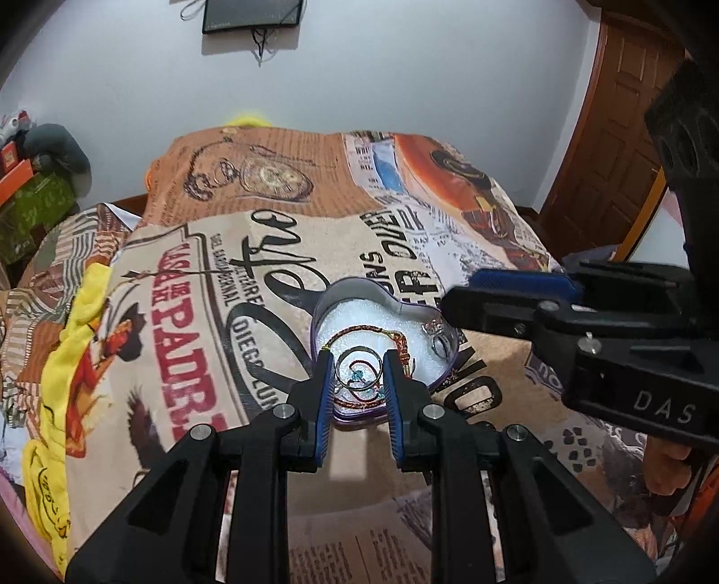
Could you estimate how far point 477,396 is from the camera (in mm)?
163

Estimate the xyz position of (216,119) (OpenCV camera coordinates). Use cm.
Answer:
(-63.4, -75.0, 92.4)

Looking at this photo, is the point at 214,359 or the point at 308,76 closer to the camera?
the point at 214,359

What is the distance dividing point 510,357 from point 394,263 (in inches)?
5.47

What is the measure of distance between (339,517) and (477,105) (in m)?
1.698

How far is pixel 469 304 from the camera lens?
10.5 cm

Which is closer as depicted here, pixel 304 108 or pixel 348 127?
pixel 304 108

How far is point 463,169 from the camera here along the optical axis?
581mm

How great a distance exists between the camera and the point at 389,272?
257 millimetres

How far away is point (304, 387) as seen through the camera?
9.2cm

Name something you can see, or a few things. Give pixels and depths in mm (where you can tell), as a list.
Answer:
- wooden door [620,126]
- purple heart-shaped box [330,297]: 194 mm
- silver ring [355,371]

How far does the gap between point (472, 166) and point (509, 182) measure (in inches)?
53.75

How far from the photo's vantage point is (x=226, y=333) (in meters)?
0.186

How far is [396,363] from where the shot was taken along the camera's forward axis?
0.350 ft

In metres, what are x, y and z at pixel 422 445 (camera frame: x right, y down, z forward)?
(0.017, 0.043, 0.067)

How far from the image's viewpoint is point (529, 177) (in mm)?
1649

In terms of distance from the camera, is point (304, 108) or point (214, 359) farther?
point (304, 108)

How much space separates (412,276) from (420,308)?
0.070m
